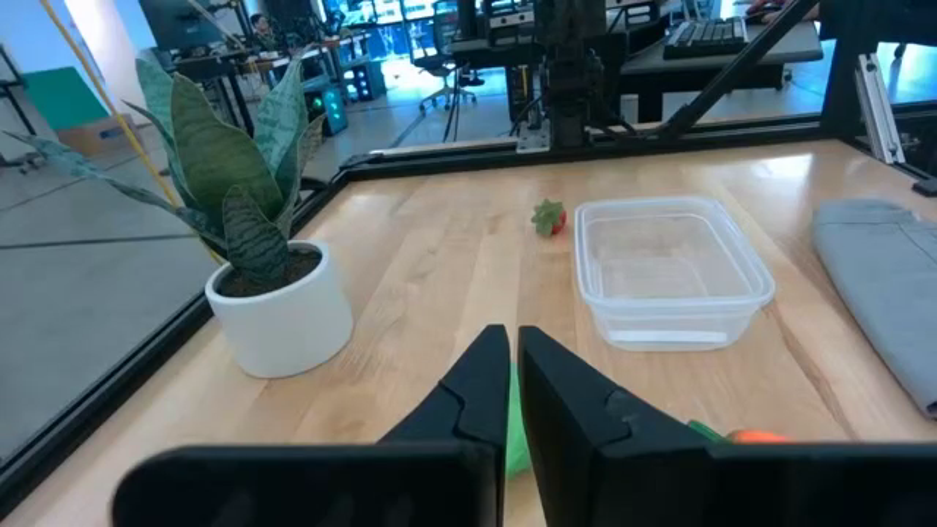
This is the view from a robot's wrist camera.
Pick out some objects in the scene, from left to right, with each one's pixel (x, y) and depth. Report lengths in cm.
1. green object: [62, 97], 493.5 cm
2. green object: [240, 193], 31.2 cm
3. potted snake plant: [280, 303], 34.9 cm
4. red strawberry: [549, 217], 52.0 cm
5. clear plastic container: [665, 274], 42.3 cm
6. black keyboard: [712, 37], 98.8 cm
7. gray folded cloth: [880, 256], 37.2 cm

